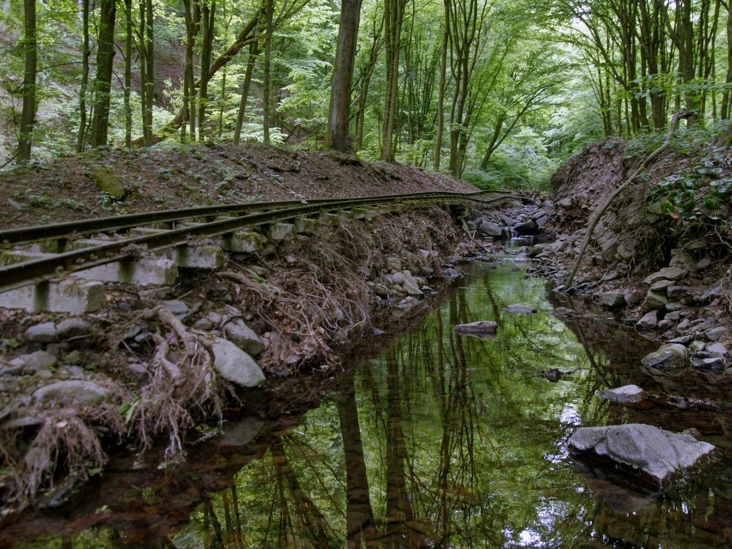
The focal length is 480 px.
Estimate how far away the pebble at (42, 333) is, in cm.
338.1
